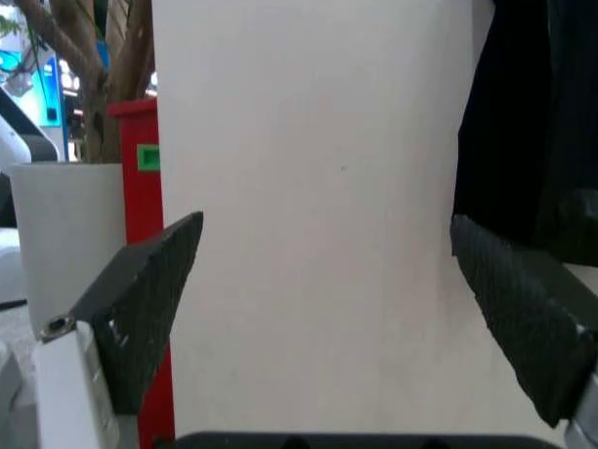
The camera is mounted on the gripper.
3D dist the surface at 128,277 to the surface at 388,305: 42.0 cm
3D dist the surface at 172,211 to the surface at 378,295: 32.0 cm
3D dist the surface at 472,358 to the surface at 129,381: 48.7 cm
